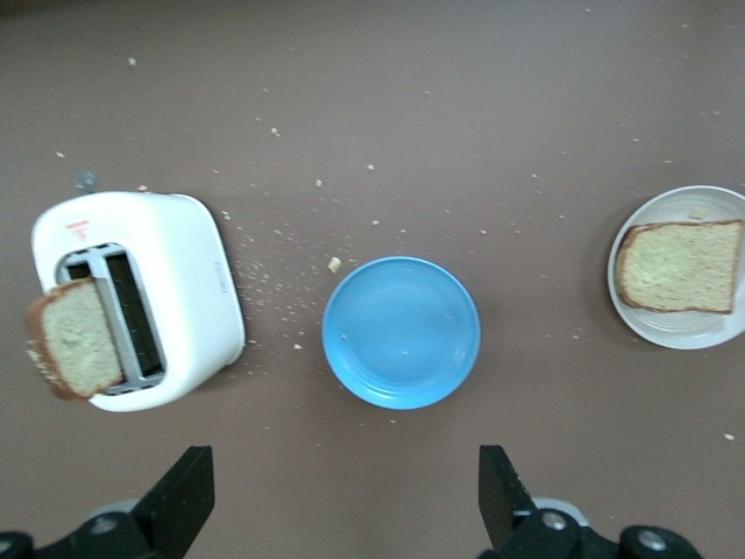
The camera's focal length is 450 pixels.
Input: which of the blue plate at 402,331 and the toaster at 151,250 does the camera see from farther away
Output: The blue plate is farther.
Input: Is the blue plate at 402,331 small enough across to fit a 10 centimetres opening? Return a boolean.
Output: false
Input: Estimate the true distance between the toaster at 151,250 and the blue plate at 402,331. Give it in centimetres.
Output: That's roughly 30.8 centimetres.
